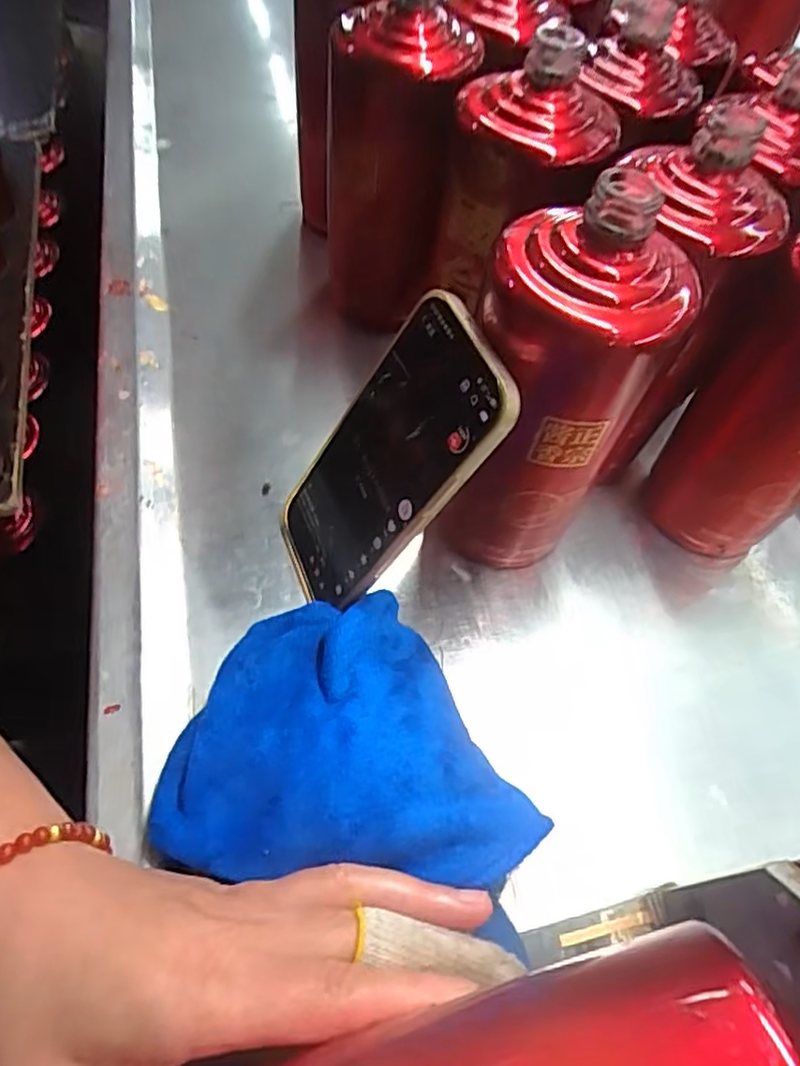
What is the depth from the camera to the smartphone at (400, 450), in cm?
31.5
